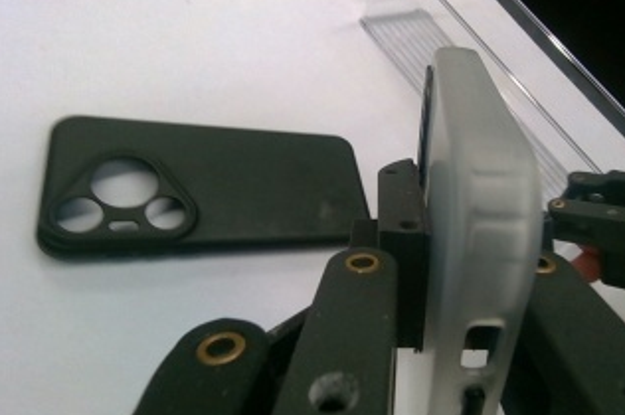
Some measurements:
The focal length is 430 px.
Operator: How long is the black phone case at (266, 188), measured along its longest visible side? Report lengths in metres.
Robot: 0.161
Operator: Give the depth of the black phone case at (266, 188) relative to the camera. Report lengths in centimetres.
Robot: 24.2
